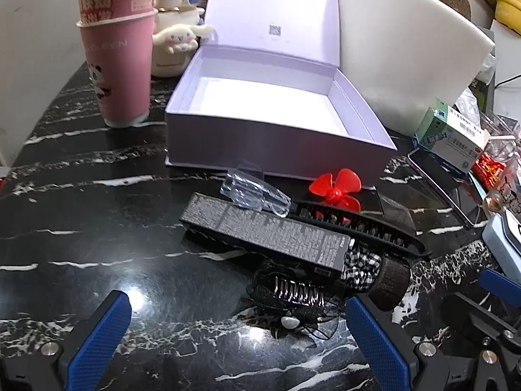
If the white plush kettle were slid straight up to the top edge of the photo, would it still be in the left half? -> yes
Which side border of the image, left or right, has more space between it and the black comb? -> left
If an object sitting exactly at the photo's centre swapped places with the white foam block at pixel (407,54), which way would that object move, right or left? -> right
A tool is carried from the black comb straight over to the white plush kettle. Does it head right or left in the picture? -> left
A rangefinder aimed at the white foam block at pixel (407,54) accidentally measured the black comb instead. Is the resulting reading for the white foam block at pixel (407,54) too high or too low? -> too low
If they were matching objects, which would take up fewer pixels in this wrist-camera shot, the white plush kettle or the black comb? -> the white plush kettle
